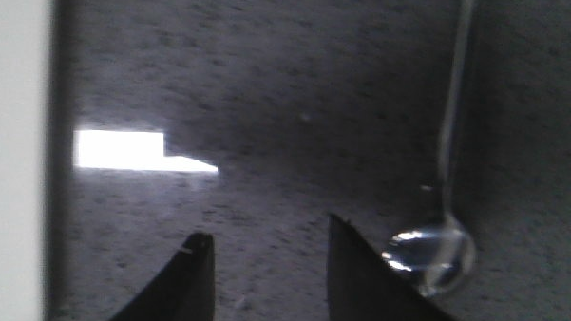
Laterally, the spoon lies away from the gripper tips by 6.7 cm right.
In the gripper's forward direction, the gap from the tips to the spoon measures 6.9 cm.
